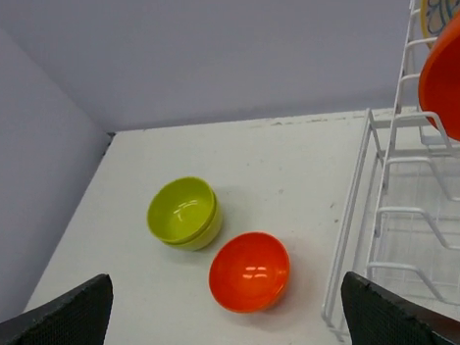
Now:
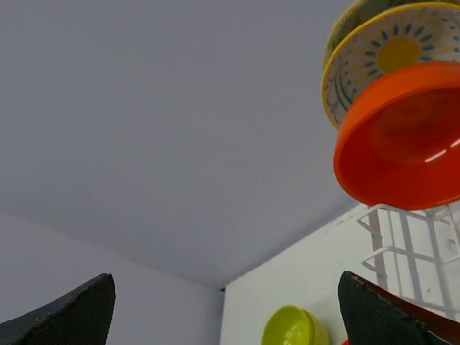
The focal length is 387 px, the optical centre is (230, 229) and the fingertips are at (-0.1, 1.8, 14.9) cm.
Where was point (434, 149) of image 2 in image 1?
out of view
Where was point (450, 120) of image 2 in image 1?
out of view
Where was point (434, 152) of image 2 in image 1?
out of view
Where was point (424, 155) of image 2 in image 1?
out of view
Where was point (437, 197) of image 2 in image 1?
out of view
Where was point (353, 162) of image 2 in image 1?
[446, 63]
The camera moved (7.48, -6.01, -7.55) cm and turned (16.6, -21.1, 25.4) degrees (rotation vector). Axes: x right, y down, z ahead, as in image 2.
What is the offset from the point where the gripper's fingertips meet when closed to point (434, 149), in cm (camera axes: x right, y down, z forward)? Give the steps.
Same point in image 1: out of view, so can't triangulate
Depth ≈ 27.2 cm
Right of the camera ≈ 14.5 cm
Down from the camera ≈ -5.7 cm
From the fingertips = (right, down, depth) - fingertips = (14.5, -5.7, 27.2) - (-0.1, 1.8, 14.9) = (14.6, -7.5, 12.3) cm
Is that point where the fingertips would close? no
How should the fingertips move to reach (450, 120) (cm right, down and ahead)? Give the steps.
Same point in image 1: out of view, so can't triangulate
Depth ≈ 25.4 cm
Right of the camera ≈ 14.6 cm
Down from the camera ≈ -7.3 cm
From the fingertips = (right, down, depth) - fingertips = (14.6, -7.3, 25.4) - (-0.1, 1.8, 14.9) = (14.7, -9.1, 10.5) cm
Is that point where the fingertips would close? no
